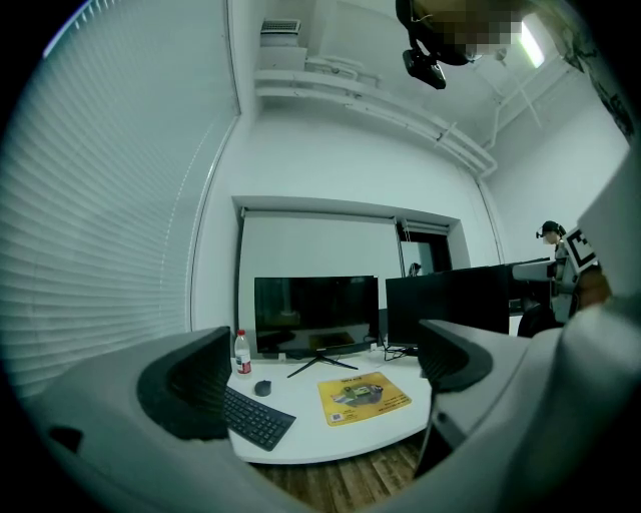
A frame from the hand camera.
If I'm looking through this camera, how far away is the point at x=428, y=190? 127.9 cm
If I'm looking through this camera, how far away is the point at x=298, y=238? 107.0 cm
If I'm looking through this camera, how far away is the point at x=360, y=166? 116.2 cm
